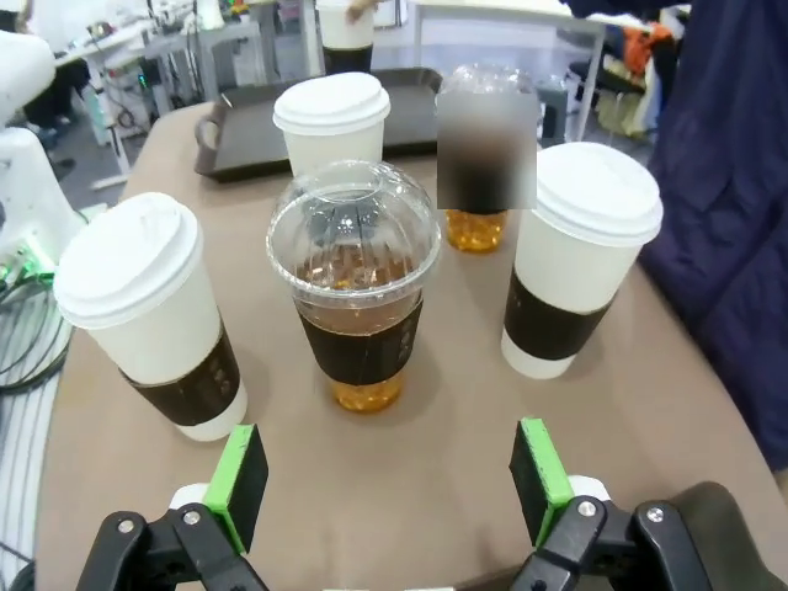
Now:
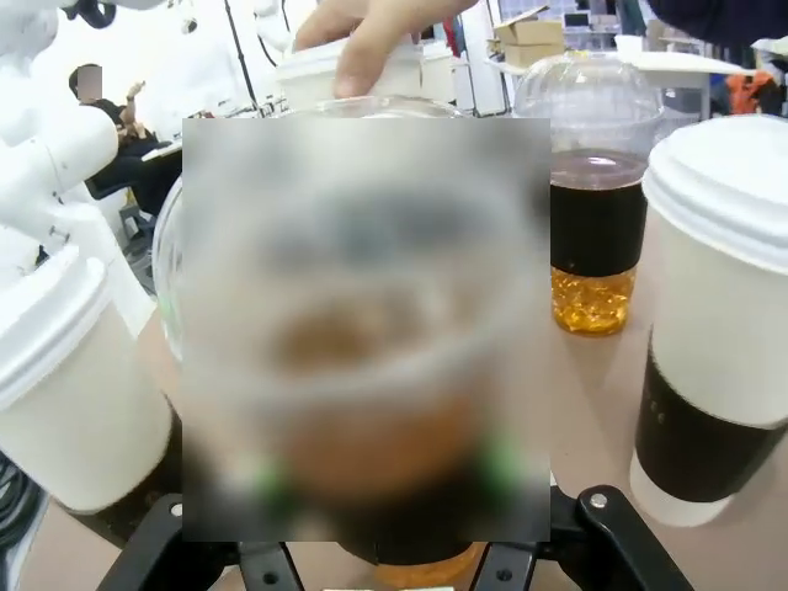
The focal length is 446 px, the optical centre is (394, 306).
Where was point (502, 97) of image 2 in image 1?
[395, 13]
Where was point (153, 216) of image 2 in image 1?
[40, 127]
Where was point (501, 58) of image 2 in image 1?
out of view
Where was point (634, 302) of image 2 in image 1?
[505, 232]
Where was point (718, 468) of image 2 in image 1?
[553, 336]
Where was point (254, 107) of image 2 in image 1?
[150, 15]
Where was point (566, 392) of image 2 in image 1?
[457, 290]
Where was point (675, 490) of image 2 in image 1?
[533, 352]
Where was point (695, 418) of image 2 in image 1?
[537, 305]
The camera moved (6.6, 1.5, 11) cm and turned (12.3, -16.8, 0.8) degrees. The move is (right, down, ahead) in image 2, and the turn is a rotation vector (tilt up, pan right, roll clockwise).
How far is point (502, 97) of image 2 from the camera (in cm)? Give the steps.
Match in image 1: (395, 13)
Lens distortion: too large to triangulate
Estimated depth ≈ 399.2 cm
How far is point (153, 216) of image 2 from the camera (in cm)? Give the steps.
Match in image 1: (40, 127)
Lens distortion: too large to triangulate
Estimated depth ≈ 267.0 cm
